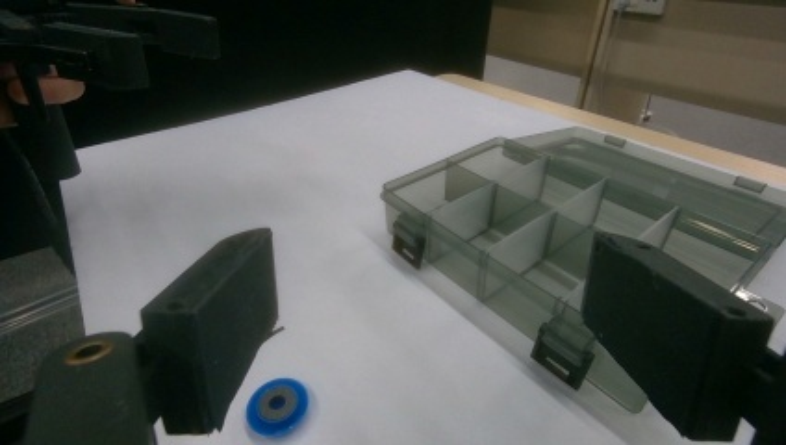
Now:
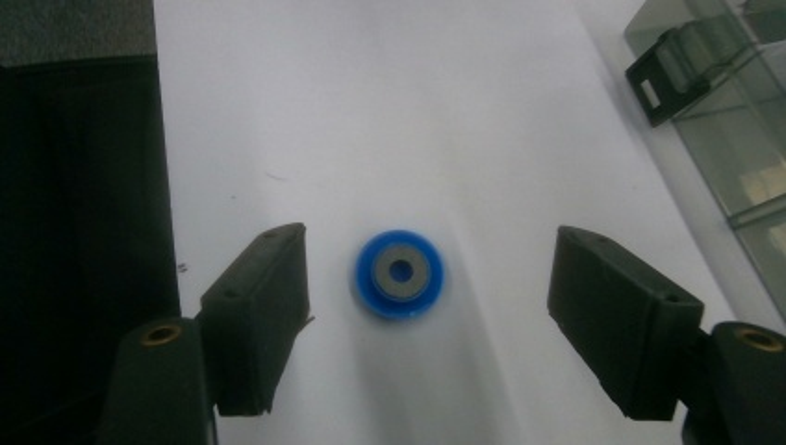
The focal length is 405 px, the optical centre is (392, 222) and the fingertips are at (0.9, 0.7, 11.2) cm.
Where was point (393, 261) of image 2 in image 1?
[276, 396]
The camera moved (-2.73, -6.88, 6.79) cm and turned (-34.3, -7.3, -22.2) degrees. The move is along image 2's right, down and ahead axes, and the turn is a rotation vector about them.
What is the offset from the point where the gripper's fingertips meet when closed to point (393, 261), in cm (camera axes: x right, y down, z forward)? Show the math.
Match in image 1: (276, 396)
Lens distortion: small
Without the rotation = (276, 396) rotated by (34.3, 7.3, 22.2) degrees = (327, 104)
Disparity in y = 104 - 261 = -157 px
Pixels from centre = 104 - 222 = -118 px
Depth = (focal length * move down - pixels from centre * move ahead) / disparity = (405 * (-6.88) - (-118) * 6.79) / (-157) = (-2786.4 - (-801.22)) / (-157) = -1985.18 / (-157) = 12.6 cm
Right of the camera = (x - centre x) * depth / focal length = (393 - 392) * 12.6 / 405 = 0.0 cm
Down from the camera = (y - centre y) * depth / focal length = (261 - 222) * 12.6 / 405 = 1.2 cm
Offset = (right, down, depth) - fingertips = (0.0, 1.2, 12.6) - (0.9, 0.7, 11.2) = (-0.9, 0.5, 1.4) cm
Between the fingers? maybe
